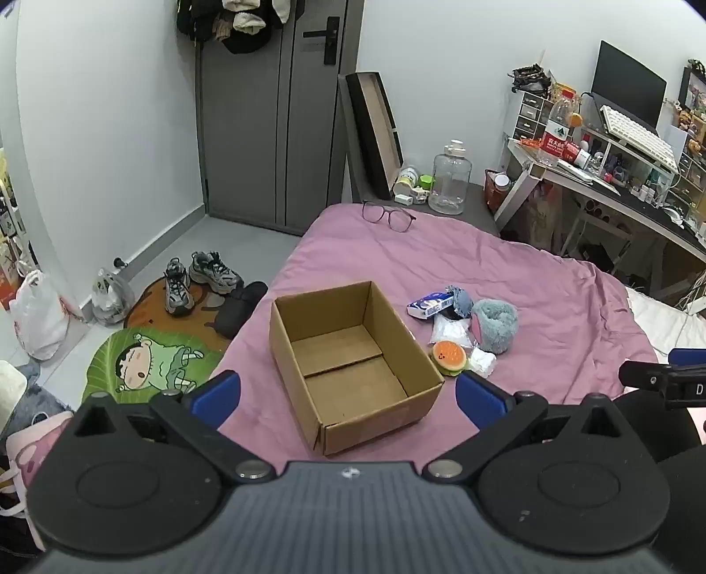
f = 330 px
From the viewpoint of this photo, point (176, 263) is 114.4 centimetres away.
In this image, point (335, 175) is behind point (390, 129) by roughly 22.4 centimetres.
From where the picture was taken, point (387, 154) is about 103.3 centimetres away.
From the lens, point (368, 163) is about 96.0 centimetres away.
